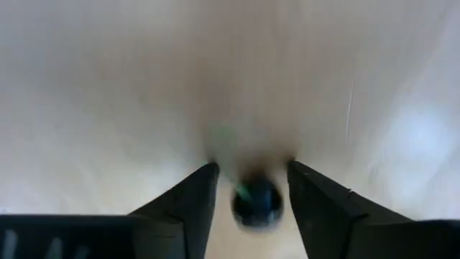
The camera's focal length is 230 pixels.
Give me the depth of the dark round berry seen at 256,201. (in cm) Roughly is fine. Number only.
12
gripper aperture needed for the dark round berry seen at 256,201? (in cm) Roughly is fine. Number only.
3
